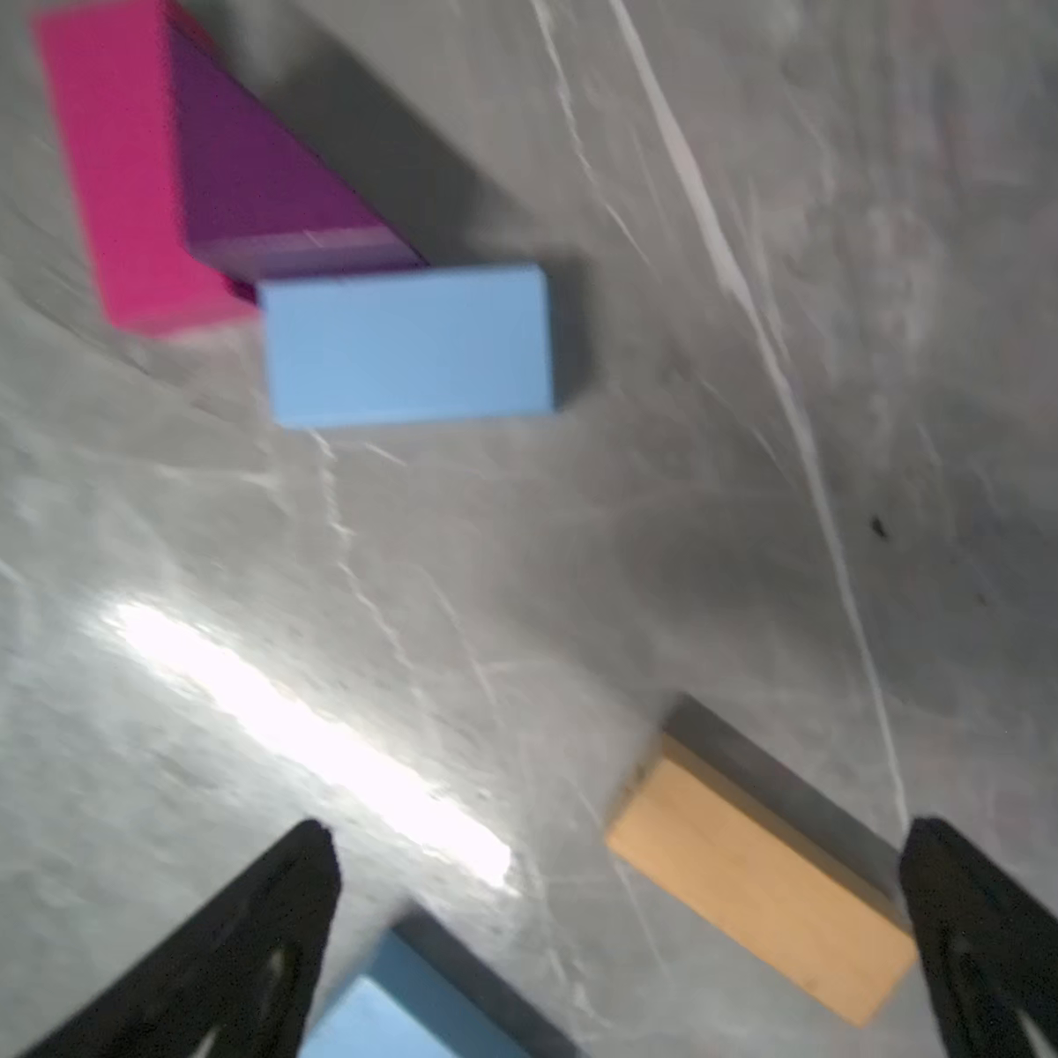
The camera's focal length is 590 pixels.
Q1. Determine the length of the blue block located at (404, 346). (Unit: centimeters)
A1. 6.2 cm.

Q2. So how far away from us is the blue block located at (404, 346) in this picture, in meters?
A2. 0.129 m.

